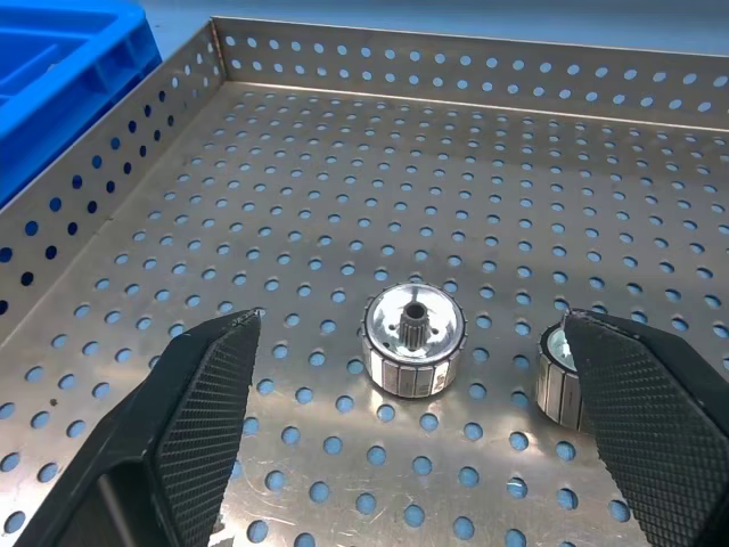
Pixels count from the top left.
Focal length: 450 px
I want to know how far the spot at (97, 17) is from the camera.
Seen from the camera, the spot at (97, 17) lies at a depth of 27.7 centimetres.

How much distance separates the camera from the roller @ (412, 340)?
The distance from the camera to the roller @ (412, 340) is 17.4 centimetres.

How far away from the viewer does the spot at (154, 76) sit?
The photo places the spot at (154, 76) at a depth of 27.6 centimetres.

Which object lies further away from the lens, the spot at (645, 369) or the spot at (464, 349)?
Of the spot at (645, 369) and the spot at (464, 349), the one sitting further away is the spot at (464, 349).

Which one's nearer, the spot at (427, 343) or the spot at (185, 165)?
From the camera's viewpoint, the closer of the spot at (427, 343) and the spot at (185, 165) is the spot at (427, 343).

